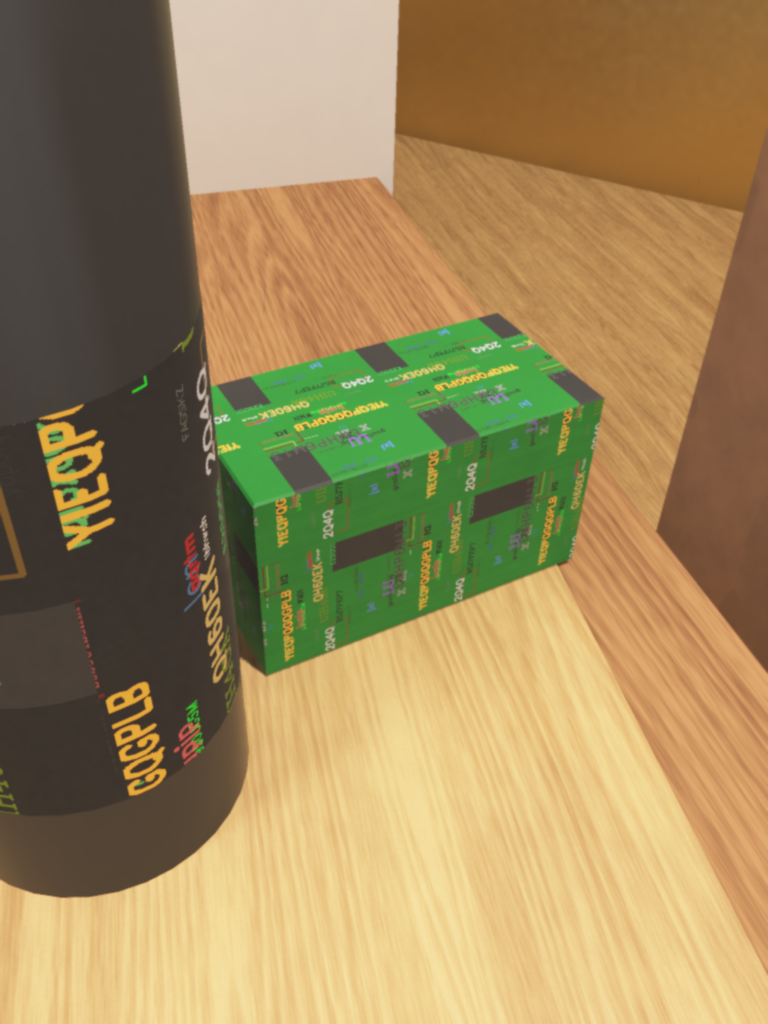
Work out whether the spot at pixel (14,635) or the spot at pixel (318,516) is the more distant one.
the spot at pixel (318,516)
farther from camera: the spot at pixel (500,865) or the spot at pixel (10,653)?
the spot at pixel (500,865)
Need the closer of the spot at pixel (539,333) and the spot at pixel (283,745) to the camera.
the spot at pixel (283,745)
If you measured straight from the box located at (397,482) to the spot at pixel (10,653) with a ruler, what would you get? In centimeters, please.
about 13.4 centimeters
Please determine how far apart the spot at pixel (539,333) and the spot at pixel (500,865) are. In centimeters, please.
about 174.6 centimeters
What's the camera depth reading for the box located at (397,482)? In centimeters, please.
about 30.1 centimeters
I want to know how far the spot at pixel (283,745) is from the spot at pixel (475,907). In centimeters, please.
about 7.7 centimeters
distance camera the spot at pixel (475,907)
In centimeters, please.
about 26.6 centimeters
